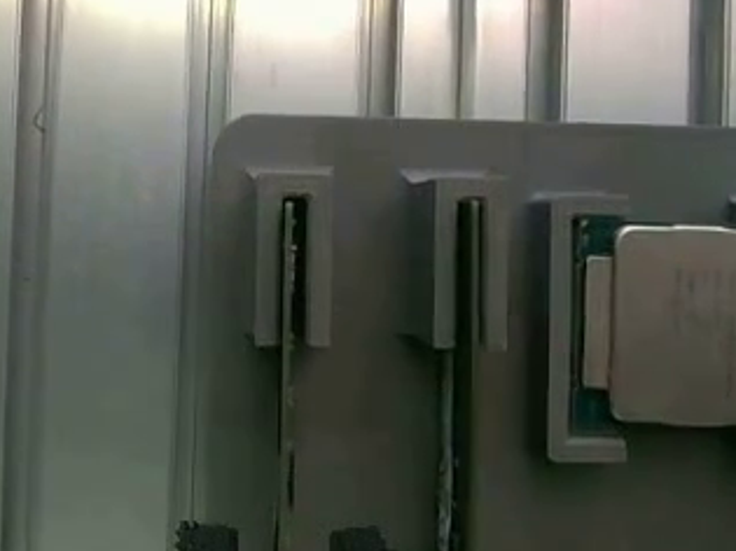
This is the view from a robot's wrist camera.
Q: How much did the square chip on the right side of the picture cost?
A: The photo can't show what the chip cost.
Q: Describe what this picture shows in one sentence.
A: A grey plate with raised holders rests on a ribbed metal surface, with thin upright boards in two slots and a silver-topped chip in a holder on the right.
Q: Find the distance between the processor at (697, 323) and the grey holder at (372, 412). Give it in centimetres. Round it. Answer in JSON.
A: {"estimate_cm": 7}
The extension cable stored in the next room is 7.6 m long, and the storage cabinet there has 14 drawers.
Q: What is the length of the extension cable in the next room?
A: 7.6 m
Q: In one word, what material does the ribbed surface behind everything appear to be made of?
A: Metal
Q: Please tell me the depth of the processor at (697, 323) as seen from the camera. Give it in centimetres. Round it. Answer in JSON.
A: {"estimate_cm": 21}
